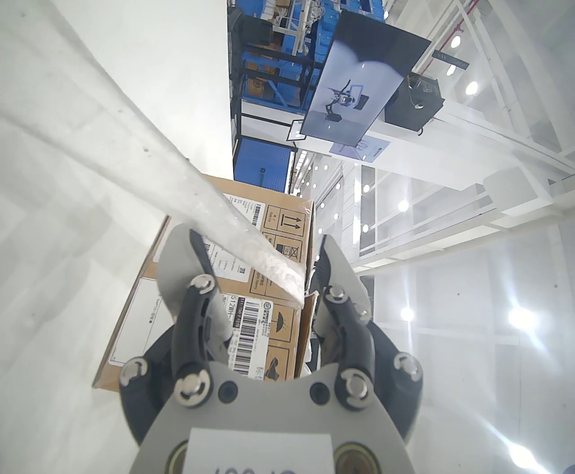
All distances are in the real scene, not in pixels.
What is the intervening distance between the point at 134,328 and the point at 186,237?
131mm

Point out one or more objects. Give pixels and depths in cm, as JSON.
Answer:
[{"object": "box", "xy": [287, 322], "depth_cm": 21.5}]

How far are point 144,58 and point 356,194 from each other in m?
5.769

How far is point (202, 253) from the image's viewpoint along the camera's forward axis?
0.356 feet

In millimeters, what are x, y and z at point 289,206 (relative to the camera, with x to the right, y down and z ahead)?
(19, -45, 280)

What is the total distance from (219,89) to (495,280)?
17.096ft

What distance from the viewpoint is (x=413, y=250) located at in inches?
172.49

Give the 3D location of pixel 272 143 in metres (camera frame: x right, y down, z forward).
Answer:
(-0.045, -1.759, 3.860)

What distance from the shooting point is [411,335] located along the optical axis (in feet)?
14.362

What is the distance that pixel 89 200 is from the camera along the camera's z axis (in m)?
0.128

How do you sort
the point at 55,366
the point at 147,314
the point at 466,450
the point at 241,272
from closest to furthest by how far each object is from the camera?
1. the point at 55,366
2. the point at 147,314
3. the point at 241,272
4. the point at 466,450

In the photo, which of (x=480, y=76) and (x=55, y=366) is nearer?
(x=55, y=366)

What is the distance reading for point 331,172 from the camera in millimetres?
5798

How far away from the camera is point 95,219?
0.450 ft

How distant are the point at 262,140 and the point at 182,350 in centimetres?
421.2

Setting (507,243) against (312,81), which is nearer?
(312,81)

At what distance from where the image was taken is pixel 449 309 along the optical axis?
157.99 inches

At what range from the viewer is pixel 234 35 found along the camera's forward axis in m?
1.947
